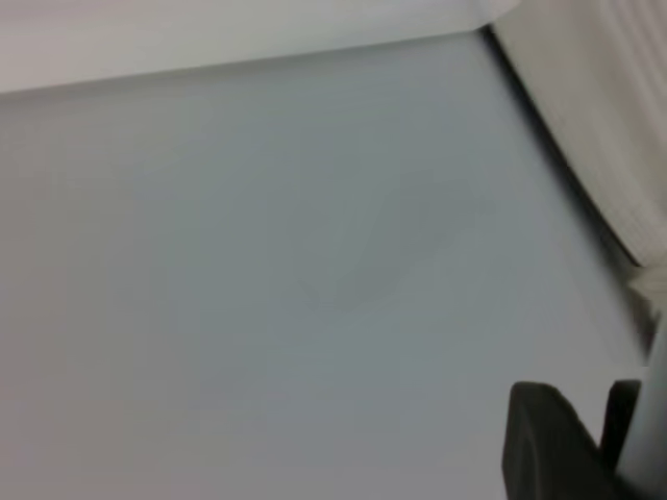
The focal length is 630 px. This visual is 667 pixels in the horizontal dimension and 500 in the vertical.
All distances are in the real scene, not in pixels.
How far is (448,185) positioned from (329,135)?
14.0cm

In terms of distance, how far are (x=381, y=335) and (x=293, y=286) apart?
0.08m

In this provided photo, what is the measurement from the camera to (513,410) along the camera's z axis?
0.12 meters

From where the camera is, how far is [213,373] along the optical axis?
0.36 metres

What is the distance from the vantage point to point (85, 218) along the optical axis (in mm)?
341

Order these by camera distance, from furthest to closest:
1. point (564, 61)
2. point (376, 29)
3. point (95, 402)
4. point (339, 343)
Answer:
point (564, 61), point (376, 29), point (339, 343), point (95, 402)

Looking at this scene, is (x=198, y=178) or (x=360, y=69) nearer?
(x=198, y=178)

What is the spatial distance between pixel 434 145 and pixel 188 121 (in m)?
0.26

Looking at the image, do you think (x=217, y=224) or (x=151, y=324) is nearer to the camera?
(x=151, y=324)

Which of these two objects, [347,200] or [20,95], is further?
[347,200]

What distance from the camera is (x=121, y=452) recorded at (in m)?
0.32

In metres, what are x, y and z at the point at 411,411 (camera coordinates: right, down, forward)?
(0.060, 0.113, 0.457)

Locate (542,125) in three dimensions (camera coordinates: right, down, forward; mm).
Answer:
(239, -145, 712)

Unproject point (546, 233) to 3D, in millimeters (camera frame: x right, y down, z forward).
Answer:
(229, -23, 667)

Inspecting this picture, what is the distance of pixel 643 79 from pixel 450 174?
208 millimetres

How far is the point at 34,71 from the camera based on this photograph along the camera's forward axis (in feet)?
1.05

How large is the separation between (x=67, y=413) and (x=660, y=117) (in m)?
0.57

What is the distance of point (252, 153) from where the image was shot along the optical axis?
435 mm

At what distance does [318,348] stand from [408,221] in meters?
0.15

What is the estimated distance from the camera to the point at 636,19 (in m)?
0.59

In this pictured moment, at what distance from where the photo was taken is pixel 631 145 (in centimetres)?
63.0

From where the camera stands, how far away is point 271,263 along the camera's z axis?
41.5 centimetres

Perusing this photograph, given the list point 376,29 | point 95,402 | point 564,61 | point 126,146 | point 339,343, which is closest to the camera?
point 95,402
